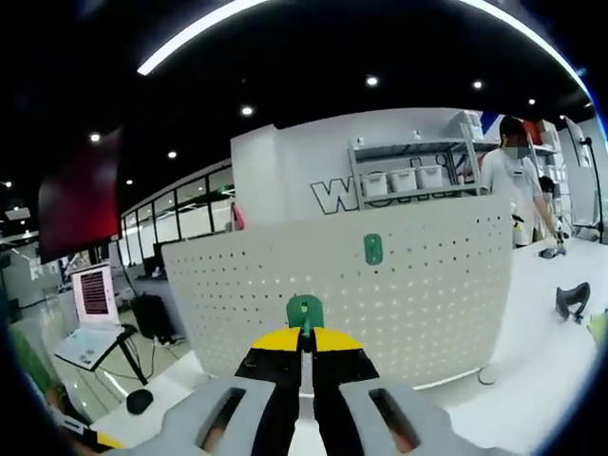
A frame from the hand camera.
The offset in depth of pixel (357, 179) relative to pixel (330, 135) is -0.60 metres.
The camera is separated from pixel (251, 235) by 0.32 metres.
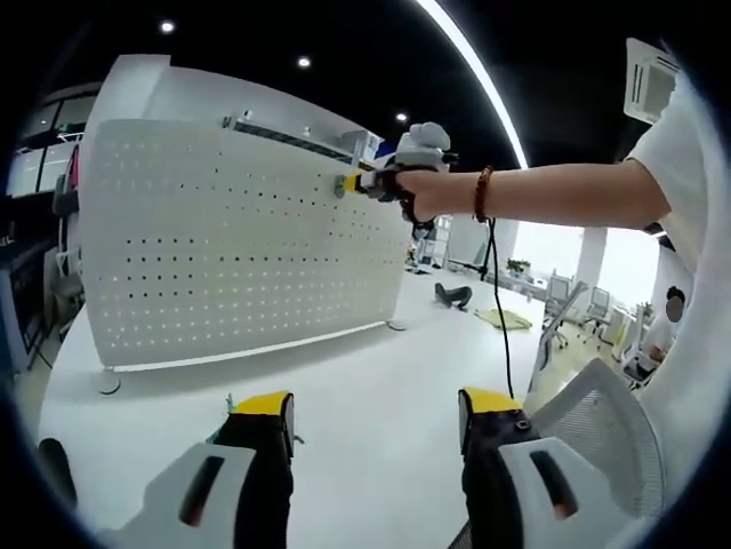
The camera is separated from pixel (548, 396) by 1.52 metres.
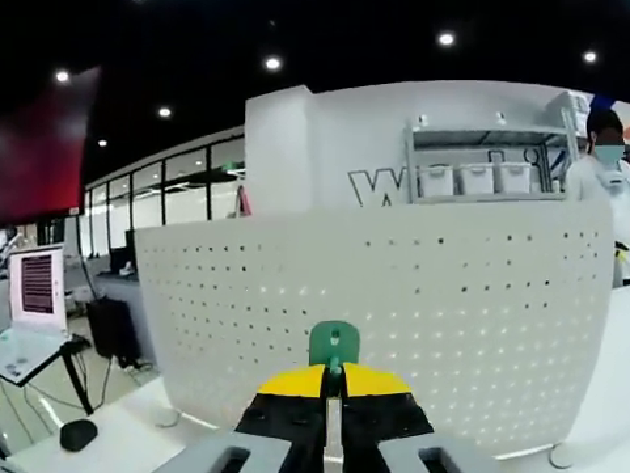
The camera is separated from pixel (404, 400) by 0.08 metres.
